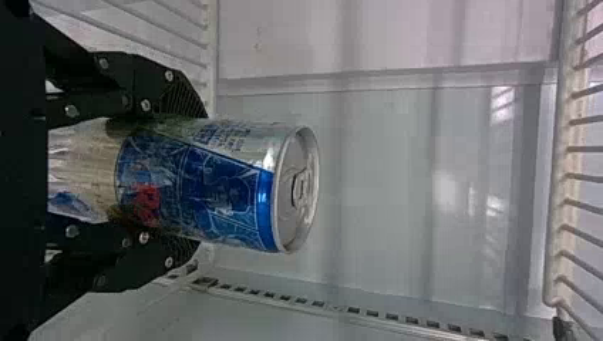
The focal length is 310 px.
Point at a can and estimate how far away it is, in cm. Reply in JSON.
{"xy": [214, 179], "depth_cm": 11.8}
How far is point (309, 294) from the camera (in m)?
0.263
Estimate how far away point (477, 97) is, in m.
0.234
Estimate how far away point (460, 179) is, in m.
0.241
